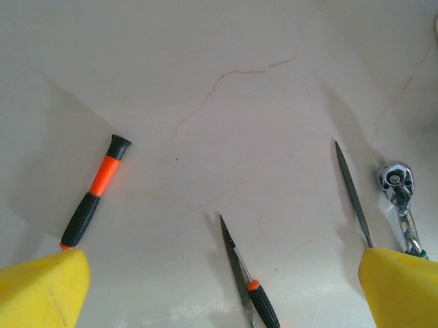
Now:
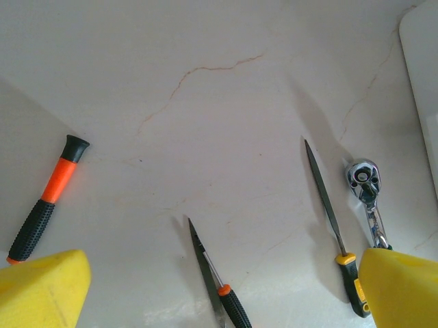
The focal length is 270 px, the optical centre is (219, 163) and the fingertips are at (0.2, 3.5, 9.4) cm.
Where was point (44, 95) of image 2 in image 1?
[93, 98]
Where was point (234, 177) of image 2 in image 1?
[264, 176]
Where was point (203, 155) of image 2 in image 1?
[235, 155]
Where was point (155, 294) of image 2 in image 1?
[187, 285]
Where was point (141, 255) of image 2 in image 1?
[175, 248]
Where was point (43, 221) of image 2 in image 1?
[90, 212]
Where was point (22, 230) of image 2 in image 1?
[73, 220]
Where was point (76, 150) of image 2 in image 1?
[120, 149]
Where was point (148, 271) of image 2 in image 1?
[181, 263]
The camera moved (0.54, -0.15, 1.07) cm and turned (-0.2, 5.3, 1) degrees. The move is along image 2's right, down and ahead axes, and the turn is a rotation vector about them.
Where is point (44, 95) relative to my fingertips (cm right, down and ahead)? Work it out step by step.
Match in image 1: (93, 98)
Lens distortion: small
Without the rotation = (93, 98) rotated by (0.2, -5.3, -1) degrees = (60, 96)
Disparity in x = 60 - 44 = 16 px
Pixels from centre = 60 - 219 = -159 px
Depth = (focal length × move right - pixels from centre × move ahead) / disparity = (270 × 0.54 - (-159) × 1.07) / 16 = (145.8 - (-170.13)) / 16 = 315.93 / 16 = 19.7 cm
Right of the camera ≈ -12.9 cm
Down from the camera ≈ -5.1 cm
Offset = (right, down, depth) - fingertips = (-12.9, -5.1, 19.7) - (0.2, 3.5, 9.4) = (-13.1, -8.6, 10.3) cm
Between the fingers? no
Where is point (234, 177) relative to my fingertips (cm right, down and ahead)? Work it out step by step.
Match in image 1: (264, 176)
Lens distortion: small
Without the rotation = (264, 176) rotated by (0.2, -5.3, -1) degrees = (239, 174)
Disparity in x = 239 - 234 = 5 px, too small to triangulate
Estimated depth ≈ 22.7 cm
Right of the camera = (x - centre x) × depth / focal length = (234 - 219) × 22.7 / 270 = 1.3 cm
Down from the camera = (y - centre y) × depth / focal length = (177 - 163) × 22.7 / 270 = 1.2 cm
Offset = (right, down, depth) - fingertips = (1.3, 1.2, 22.7) - (0.2, 3.5, 9.4) = (1.1, -2.3, 13.3) cm
Between the fingers? no
